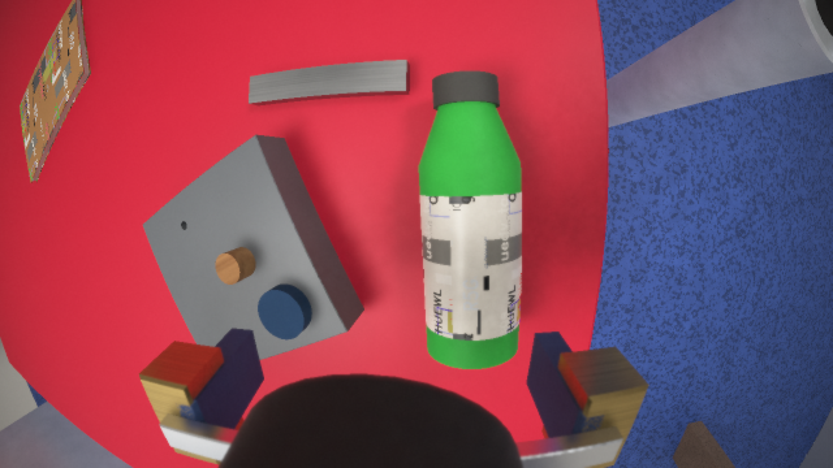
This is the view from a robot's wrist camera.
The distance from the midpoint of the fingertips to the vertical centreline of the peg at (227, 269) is 9.5 cm.
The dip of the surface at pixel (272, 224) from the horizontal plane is 0°.
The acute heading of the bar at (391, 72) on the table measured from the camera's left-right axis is 1°.
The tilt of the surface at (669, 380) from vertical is 90°.
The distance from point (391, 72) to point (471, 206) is 8.4 cm.
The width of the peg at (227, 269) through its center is 1.7 cm.
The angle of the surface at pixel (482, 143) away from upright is 63°.
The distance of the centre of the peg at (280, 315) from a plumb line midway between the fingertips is 6.6 cm.
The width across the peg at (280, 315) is 2.7 cm.
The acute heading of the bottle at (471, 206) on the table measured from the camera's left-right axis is 87°.
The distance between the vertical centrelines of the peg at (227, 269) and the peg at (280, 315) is 3.6 cm.
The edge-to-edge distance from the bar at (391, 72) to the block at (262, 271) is 2.1 cm.
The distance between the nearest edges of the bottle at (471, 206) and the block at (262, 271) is 3.9 cm.
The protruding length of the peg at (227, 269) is 1.5 cm.
